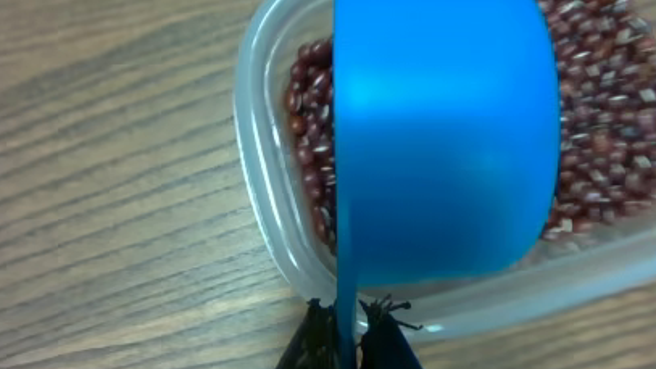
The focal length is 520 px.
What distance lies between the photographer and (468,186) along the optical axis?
0.10m

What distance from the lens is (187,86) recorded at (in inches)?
8.83

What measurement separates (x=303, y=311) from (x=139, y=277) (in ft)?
0.22

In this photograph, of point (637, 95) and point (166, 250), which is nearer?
point (637, 95)

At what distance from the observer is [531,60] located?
0.10 metres

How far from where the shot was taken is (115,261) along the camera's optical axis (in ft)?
0.71

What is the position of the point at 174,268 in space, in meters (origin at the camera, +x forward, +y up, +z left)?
(0.218, -0.033, 0.061)

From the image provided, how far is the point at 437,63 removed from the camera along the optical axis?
9.8cm

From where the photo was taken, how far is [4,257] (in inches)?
8.61

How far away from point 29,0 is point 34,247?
0.11 metres

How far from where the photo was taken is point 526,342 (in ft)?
0.70

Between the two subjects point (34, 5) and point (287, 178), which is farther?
point (34, 5)

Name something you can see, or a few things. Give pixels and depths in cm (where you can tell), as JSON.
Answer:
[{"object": "clear plastic tub", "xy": [258, 147]}, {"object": "scoop", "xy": [447, 118], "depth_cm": 9.8}]

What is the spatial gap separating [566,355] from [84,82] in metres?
0.23

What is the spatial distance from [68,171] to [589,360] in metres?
0.23

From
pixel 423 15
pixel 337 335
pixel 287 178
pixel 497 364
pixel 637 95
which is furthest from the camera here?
pixel 497 364

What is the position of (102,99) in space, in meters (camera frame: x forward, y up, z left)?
(0.224, 0.036, 0.094)

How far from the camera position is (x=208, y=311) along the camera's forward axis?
216 millimetres
